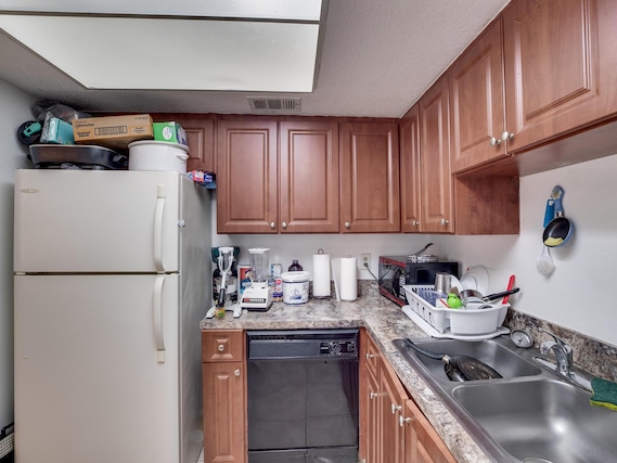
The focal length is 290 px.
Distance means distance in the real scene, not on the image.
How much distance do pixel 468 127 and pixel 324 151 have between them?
964 mm

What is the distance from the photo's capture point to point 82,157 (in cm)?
153

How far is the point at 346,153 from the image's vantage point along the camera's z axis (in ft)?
6.49

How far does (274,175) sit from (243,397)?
4.41 feet

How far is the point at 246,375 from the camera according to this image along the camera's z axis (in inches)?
62.6

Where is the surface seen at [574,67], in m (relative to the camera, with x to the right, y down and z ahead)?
(0.70, -0.43, 0.73)

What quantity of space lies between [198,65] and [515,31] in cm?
128

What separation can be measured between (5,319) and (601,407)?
2.57m

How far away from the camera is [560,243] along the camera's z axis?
3.61 feet

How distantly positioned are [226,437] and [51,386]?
0.89 metres

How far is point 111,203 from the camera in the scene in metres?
1.45

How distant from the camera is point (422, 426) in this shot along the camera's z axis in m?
0.82

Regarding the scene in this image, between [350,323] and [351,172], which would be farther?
[351,172]

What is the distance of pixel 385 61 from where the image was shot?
1.34m

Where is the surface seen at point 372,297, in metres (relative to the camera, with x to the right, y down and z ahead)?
(0.47, 0.48, 2.08)

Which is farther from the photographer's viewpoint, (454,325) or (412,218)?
(412,218)

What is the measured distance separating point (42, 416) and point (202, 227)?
47.2 inches

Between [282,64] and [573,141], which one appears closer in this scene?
[573,141]

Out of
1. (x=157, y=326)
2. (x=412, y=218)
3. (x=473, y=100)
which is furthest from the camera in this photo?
(x=412, y=218)

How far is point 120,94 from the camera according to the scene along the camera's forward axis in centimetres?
169

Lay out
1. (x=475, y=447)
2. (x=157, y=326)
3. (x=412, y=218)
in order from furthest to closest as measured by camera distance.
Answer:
(x=412, y=218) → (x=157, y=326) → (x=475, y=447)

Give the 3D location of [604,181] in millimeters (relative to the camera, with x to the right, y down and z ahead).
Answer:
(1037, -174, 965)

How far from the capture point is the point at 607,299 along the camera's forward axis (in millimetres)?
948
